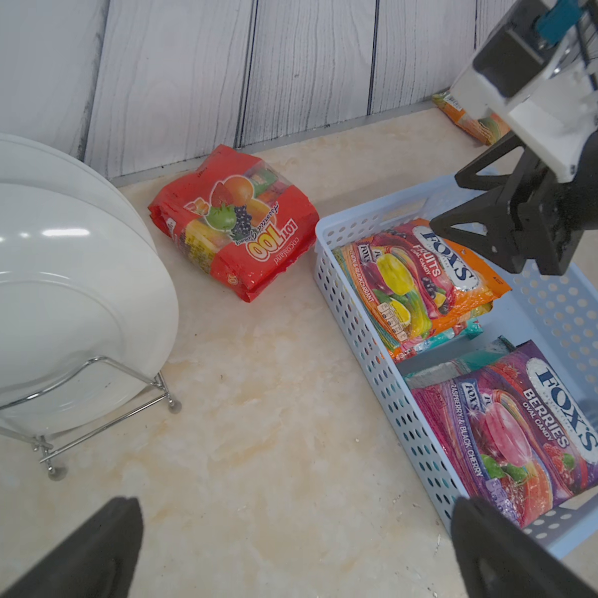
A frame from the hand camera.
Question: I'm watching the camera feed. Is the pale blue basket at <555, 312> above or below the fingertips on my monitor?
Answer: Above

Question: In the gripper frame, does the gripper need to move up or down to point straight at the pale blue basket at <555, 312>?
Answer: down

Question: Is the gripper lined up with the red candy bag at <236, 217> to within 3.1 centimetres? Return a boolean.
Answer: False

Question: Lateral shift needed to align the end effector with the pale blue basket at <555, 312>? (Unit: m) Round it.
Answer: right by 0.31

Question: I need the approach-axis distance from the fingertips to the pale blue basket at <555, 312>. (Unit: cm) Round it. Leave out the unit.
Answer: 29

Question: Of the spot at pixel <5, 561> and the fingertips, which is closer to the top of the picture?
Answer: The fingertips

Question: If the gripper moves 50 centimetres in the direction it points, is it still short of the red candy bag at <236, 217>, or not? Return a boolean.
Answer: False

